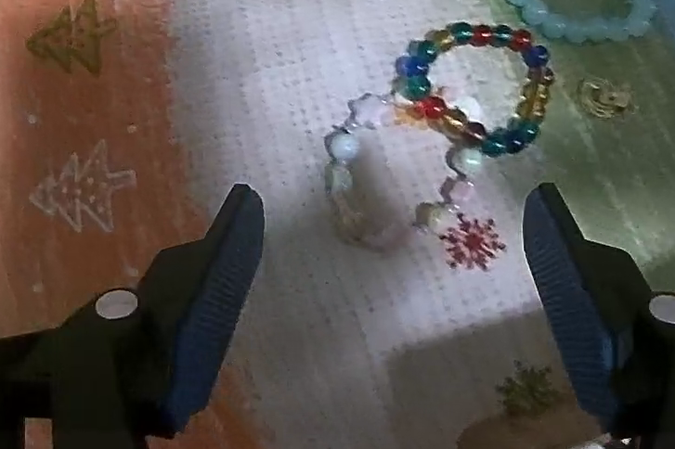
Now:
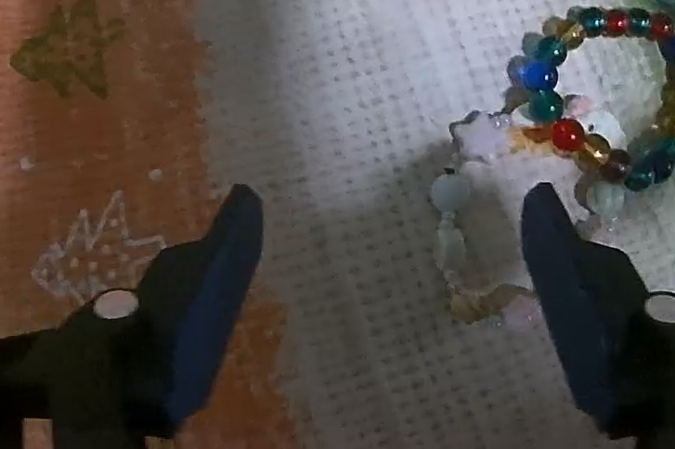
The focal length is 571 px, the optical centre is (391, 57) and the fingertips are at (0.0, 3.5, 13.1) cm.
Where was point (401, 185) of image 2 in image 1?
[310, 141]
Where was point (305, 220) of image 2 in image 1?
[235, 160]
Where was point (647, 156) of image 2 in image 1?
[504, 132]
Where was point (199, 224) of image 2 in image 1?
[162, 165]
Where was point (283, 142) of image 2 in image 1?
[226, 108]
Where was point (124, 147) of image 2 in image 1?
[110, 108]
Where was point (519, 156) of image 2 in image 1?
[401, 127]
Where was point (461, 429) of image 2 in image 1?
[348, 328]
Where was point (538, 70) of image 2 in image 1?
[416, 65]
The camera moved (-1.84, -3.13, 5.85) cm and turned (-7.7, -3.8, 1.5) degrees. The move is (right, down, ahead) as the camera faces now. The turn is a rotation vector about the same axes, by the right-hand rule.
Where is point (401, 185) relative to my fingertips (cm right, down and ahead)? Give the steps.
Same point in image 1: (310, 141)
Lens distortion: small
Corrected for the turn = (310, 141) rotated by (7.7, 3.8, -1.5) degrees = (350, 65)
Shift in y = 65 - 185 = -120 px
Pixels from centre = 65 - 57 = 8 px
Depth = (focal length * move down - pixels from centre * move ahead) / shift = (571 * (-3.13) - 8 * 5.85) / (-120) = (-1787.23 - 46.8) / (-120) = -1834.03 / (-120) = 15.3 cm
Right of the camera = (x - centre x) * depth / focal length = (401 - 391) * 15.3 / 571 = 0.3 cm
Down from the camera = (y - centre y) * depth / focal length = (185 - 57) * 15.3 / 571 = 3.4 cm
Offset = (right, down, depth) - fingertips = (0.3, 3.4, 15.3) - (0.0, 3.5, 13.1) = (0.3, -0.1, 2.2) cm
Between the fingers? no
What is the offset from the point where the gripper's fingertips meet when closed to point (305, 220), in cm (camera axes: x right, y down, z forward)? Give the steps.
Same point in image 1: (235, 160)
Lens distortion: small
Corrected for the turn = (235, 160) rotated by (7.7, 3.8, -1.5) degrees = (279, 85)
Shift in y = 85 - 220 = -135 px
Pixels from centre = 85 - 57 = 28 px
Depth = (focal length * move down - pixels from centre * move ahead) / shift = (571 * (-3.13) - 28 * 5.85) / (-135) = (-1787.23 - 163.8) / (-135) = -1951.03 / (-135) = 14.5 cm
Right of the camera: about -2.3 cm
Down from the camera: about 4.3 cm
Offset = (right, down, depth) - fingertips = (-2.3, 4.3, 14.5) - (0.0, 3.5, 13.1) = (-2.3, 0.8, 1.4) cm
Between the fingers? maybe
